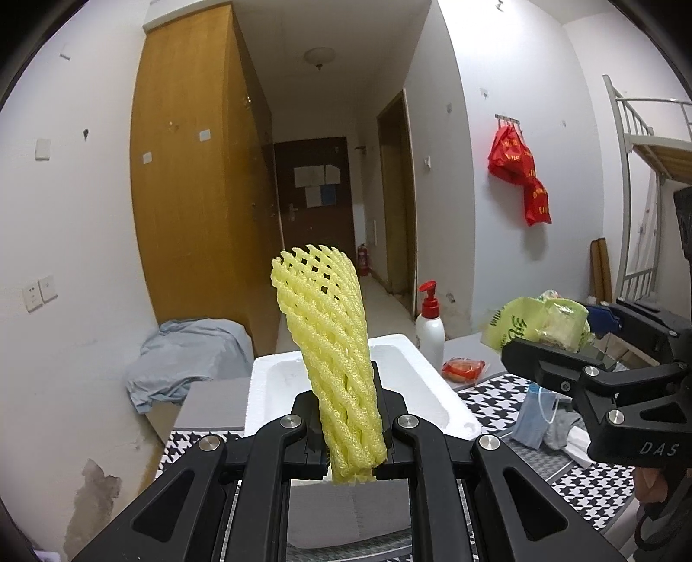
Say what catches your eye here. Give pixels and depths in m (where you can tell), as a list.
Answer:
- yellow foam fruit net [328, 346]
- red snack packet [462, 369]: 0.448 m
- blue face mask [536, 415]: 0.266 m
- houndstooth cloth [605, 480]
- white foam box [424, 384]: 0.228 m

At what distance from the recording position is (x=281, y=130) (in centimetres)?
316.4

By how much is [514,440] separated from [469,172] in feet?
4.470

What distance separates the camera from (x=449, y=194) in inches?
58.71

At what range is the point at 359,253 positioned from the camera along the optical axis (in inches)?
151.45

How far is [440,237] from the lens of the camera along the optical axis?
1718 mm

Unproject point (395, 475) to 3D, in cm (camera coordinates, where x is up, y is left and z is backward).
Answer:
(-5.2, -1.4, -6.6)

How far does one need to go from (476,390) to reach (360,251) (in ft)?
11.578

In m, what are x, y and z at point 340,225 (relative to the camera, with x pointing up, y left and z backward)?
(1.102, 0.110, -3.776)

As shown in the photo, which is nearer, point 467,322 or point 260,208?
point 467,322

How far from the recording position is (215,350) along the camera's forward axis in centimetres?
109.2

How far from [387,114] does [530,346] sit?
2.750 meters

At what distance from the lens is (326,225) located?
3.745m

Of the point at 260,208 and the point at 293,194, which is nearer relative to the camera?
the point at 260,208

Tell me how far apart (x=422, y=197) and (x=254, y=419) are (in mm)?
2006

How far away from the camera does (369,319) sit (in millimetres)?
2498

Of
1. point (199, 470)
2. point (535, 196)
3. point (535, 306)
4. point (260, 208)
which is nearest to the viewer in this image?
point (199, 470)

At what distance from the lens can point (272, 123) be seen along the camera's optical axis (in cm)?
309.7
